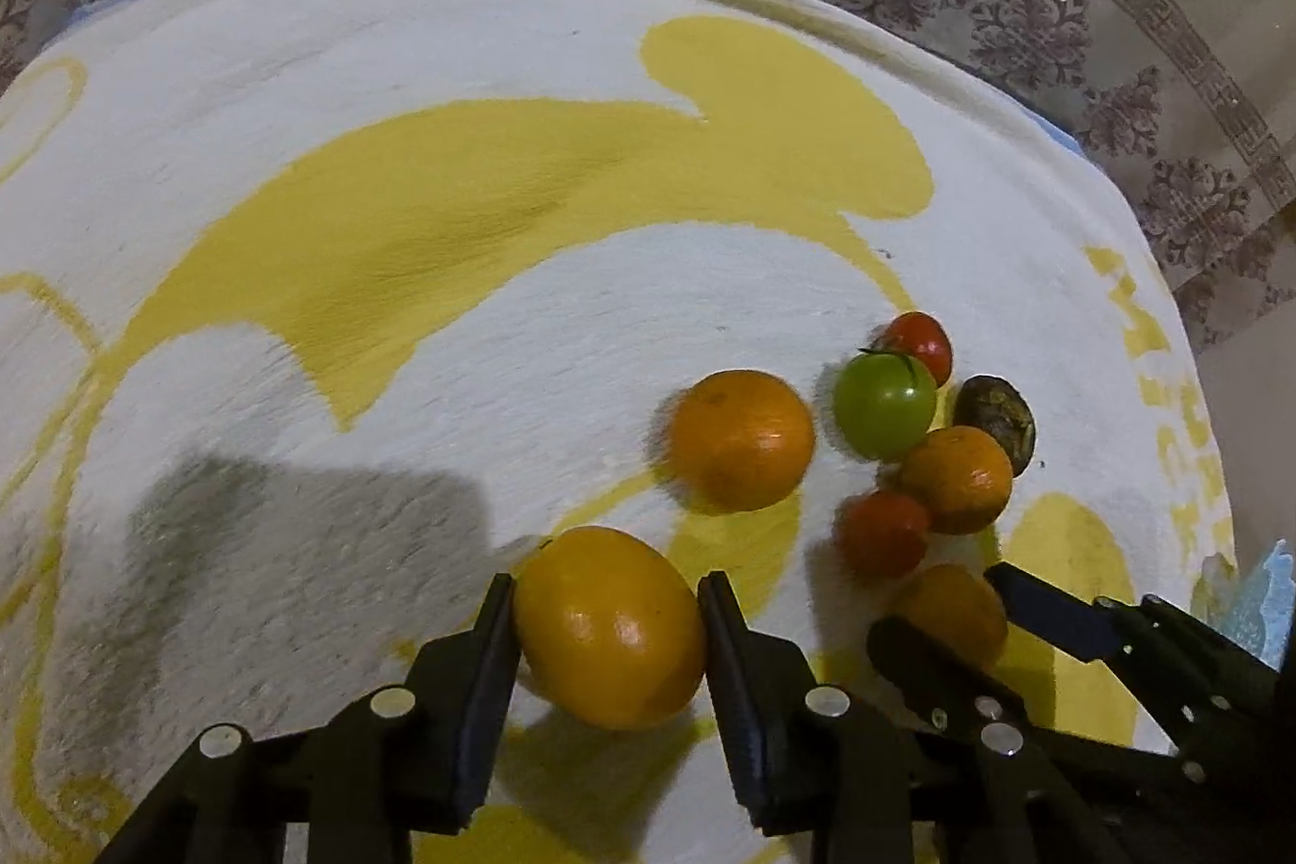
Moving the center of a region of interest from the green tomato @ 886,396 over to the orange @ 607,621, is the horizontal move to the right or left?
Left.
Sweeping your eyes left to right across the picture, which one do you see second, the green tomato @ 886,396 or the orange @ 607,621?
The green tomato.
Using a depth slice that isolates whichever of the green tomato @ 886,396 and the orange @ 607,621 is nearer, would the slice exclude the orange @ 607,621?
No.
